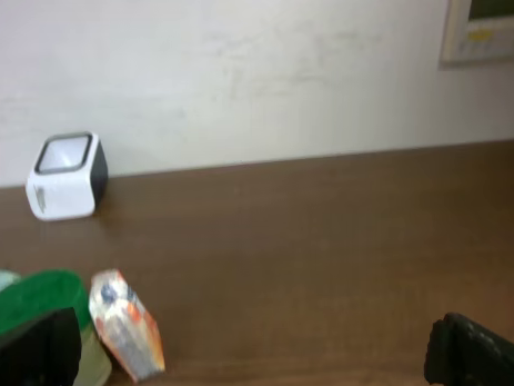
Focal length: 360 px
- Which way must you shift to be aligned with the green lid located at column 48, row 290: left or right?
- left
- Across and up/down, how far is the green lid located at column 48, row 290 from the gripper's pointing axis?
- left: 14.4 cm; down: 9.4 cm
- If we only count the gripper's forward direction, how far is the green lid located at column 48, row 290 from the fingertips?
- about 13.2 cm
